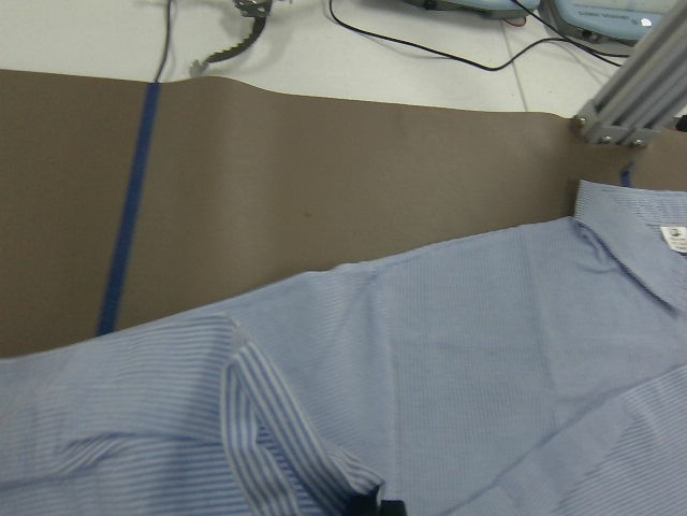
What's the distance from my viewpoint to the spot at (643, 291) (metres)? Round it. Roughly 0.38 metres.
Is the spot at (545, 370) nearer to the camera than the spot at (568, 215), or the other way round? The spot at (545, 370), I think.
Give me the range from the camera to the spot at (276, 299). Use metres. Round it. Looks like 0.32 metres.
